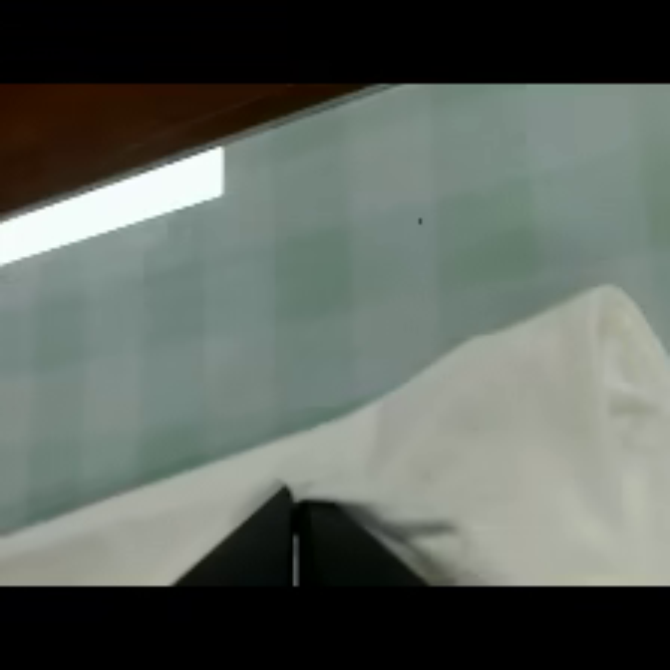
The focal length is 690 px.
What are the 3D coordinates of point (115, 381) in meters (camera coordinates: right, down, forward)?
(-0.090, 0.005, 0.352)

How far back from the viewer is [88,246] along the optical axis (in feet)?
1.235

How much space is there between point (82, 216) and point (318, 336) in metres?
0.170

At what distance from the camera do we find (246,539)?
15.3 cm

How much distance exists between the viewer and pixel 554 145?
0.874ft

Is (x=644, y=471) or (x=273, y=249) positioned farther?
(x=273, y=249)

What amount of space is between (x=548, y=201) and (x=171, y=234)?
0.182 metres

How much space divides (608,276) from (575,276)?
1.2 centimetres

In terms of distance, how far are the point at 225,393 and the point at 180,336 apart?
0.132ft

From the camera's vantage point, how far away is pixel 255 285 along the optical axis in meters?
0.321

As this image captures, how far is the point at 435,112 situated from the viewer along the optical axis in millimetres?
292

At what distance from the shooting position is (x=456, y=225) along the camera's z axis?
0.917 ft

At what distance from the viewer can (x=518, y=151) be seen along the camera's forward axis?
0.272 meters

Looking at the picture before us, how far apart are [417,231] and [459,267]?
0.082 feet

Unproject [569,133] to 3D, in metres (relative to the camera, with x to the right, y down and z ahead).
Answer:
(0.107, -0.092, 0.264)

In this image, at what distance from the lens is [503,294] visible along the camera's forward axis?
265 millimetres

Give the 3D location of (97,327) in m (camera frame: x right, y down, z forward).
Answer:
(-0.103, -0.024, 0.364)

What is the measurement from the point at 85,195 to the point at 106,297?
66mm

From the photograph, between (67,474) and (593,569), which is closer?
(593,569)

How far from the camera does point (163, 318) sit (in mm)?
344

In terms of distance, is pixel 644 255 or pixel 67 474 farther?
pixel 67 474
